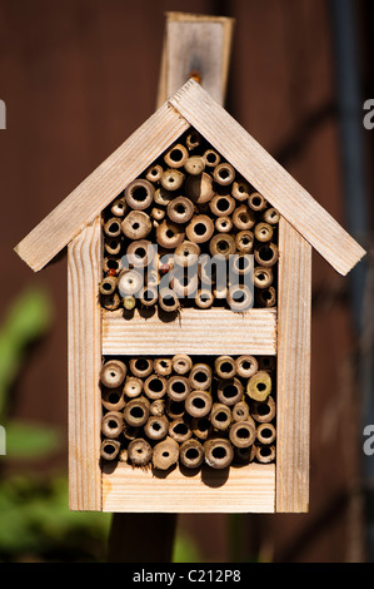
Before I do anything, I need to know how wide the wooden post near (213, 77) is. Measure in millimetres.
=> 43 millimetres
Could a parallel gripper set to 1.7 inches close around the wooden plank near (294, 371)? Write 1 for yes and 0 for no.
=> 1
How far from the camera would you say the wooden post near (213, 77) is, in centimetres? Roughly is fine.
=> 61 centimetres
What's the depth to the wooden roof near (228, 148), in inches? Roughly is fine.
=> 21 inches
